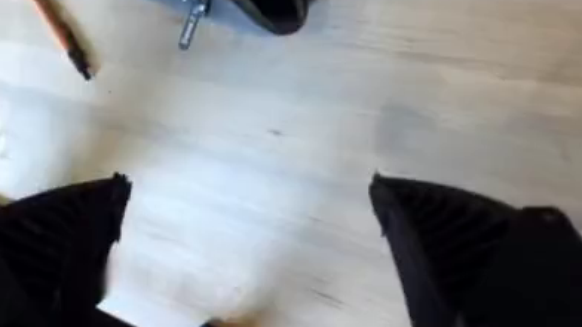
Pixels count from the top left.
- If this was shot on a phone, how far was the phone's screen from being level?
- 28 degrees.
